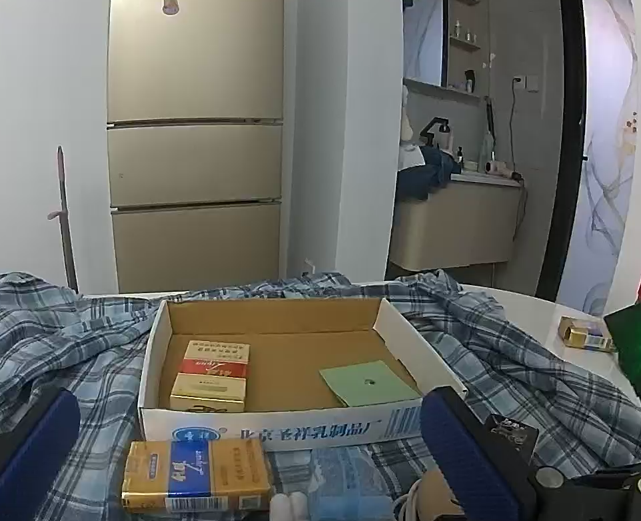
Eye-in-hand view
how far is the tissue pack at (348,491) from the small gold box at (585,334) in real life
(Unit: metres)
0.420 m
From where this photo was taken, how far away is the cardboard box at (278,424) (metres)?
0.253 m
Estimate the camera's range to the fridge at (195,88). (Unit: metres)
1.047 m
